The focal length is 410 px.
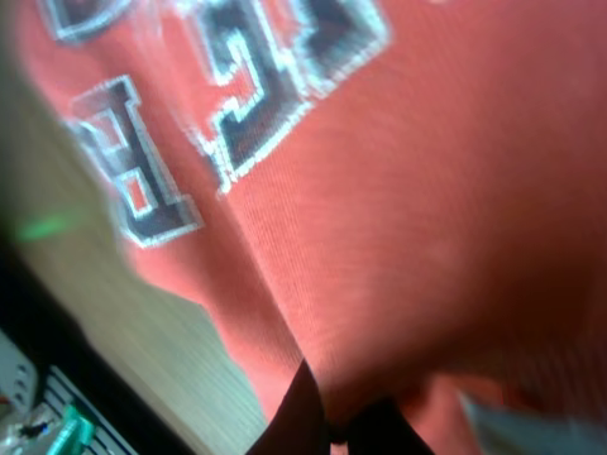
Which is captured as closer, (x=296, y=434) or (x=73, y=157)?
(x=296, y=434)

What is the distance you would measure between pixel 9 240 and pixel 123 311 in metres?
0.104

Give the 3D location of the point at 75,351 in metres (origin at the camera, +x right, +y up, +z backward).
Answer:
(-0.145, -0.079, -0.272)

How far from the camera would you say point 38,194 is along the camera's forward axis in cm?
23.7

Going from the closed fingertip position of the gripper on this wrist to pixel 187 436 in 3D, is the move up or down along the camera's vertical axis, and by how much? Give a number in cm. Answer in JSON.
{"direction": "down", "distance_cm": 9.0}

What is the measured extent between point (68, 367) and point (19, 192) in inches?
4.30

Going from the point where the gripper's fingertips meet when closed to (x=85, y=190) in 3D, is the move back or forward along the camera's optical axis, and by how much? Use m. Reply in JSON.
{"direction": "forward", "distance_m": 0.118}

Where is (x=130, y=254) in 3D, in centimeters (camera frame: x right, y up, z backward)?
(-8.2, -1.3, -20.3)

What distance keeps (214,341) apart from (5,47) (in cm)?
17.1

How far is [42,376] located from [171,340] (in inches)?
4.19

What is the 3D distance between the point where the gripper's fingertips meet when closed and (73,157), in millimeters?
177

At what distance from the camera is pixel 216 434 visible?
0.232 m

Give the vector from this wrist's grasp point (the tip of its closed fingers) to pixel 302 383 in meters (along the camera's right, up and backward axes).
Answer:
(-0.007, 0.006, 0.020)

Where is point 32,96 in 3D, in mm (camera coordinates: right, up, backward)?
(-131, 63, -207)

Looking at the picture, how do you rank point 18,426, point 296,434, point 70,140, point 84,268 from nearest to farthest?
point 296,434 → point 70,140 → point 84,268 → point 18,426

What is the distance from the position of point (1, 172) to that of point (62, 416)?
160 millimetres

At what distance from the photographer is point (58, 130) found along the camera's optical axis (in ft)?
0.674

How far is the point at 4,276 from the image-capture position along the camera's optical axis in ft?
0.930

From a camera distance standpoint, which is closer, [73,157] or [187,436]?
[73,157]

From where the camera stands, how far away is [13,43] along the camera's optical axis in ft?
0.654

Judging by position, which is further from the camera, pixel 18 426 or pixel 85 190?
pixel 18 426

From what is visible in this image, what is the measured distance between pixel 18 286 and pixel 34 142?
11.5 cm

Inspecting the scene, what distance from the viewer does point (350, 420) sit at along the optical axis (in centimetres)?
6.3

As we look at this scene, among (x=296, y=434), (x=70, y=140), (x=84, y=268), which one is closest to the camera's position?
(x=296, y=434)

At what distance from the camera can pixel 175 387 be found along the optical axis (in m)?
0.236

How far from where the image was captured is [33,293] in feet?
0.929

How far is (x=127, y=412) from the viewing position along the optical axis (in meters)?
0.261
